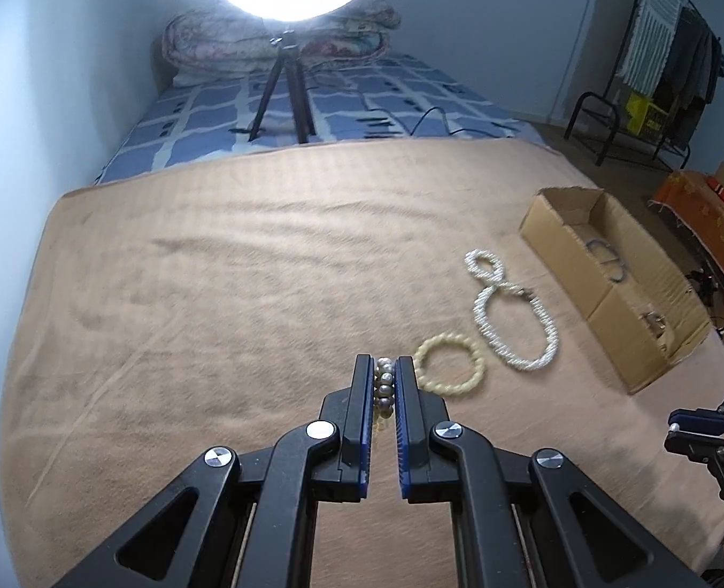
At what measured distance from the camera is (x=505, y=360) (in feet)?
0.870

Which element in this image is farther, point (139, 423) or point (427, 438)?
point (139, 423)

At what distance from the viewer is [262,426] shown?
21.8 centimetres

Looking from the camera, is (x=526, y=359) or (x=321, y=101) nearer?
(x=526, y=359)

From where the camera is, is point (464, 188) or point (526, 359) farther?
point (464, 188)

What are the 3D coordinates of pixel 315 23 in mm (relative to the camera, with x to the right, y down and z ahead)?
(-155, -802, 736)

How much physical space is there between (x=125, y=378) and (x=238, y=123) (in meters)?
0.530

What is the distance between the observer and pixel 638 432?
0.216 m

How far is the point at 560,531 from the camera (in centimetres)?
4.5

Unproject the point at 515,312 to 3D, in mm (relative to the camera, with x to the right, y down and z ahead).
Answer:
(150, 20, 301)

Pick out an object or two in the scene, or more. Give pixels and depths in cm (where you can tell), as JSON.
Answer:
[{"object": "tan blanket", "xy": [220, 292], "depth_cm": 28.9}, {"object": "blue patterned sheet", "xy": [380, 99], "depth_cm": 70.8}, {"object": "clothes rack", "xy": [669, 62]}, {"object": "tripod", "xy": [292, 79], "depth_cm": 41.2}]

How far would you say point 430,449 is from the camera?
0.078 metres

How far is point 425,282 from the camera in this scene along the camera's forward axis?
0.317 meters

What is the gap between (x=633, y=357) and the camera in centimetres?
23.5

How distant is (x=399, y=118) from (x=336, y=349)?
0.555 meters

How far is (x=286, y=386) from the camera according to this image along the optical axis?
0.241m

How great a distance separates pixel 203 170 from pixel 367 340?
13.76 inches

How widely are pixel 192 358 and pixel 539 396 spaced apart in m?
0.293
